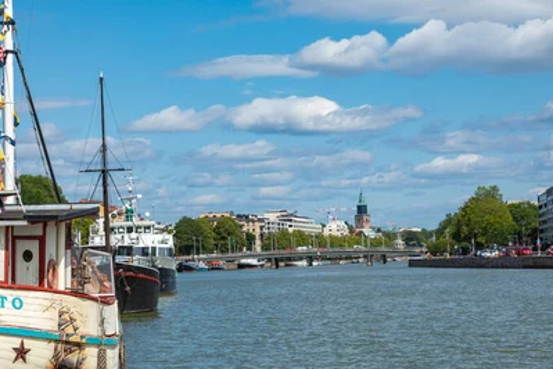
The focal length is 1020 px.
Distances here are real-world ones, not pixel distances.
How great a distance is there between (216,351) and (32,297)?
1795cm

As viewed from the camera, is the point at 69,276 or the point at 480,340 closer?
the point at 69,276

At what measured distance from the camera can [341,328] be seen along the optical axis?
163ft

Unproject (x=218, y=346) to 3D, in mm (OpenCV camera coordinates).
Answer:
(-2385, 6615, 41540)

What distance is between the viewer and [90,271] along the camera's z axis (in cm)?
2806

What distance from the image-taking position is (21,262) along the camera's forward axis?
24.0 meters

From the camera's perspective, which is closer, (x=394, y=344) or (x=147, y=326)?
(x=394, y=344)

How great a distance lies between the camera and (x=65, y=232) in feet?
87.1

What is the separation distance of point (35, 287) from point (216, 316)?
3970 cm

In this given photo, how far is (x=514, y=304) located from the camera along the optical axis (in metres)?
65.0

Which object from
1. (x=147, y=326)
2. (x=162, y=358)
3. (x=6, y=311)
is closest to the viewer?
(x=6, y=311)

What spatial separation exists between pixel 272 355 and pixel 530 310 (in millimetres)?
26249

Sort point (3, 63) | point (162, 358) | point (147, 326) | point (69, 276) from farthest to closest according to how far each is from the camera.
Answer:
point (147, 326) → point (162, 358) → point (3, 63) → point (69, 276)

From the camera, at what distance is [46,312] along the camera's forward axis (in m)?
22.2

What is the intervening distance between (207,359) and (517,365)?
10804mm

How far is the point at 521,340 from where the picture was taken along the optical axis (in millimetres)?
40966

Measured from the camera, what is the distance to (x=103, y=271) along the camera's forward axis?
28.4 m

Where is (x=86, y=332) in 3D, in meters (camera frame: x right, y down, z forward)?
(-4.46, 3.47, 23.72)

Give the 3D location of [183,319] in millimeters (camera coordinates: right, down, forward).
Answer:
(-5372, 7818, 58598)

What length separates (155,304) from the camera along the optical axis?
64553 mm

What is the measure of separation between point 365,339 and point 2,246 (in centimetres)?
2326

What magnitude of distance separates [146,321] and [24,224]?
35.0m

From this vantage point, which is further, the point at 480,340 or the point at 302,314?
the point at 302,314
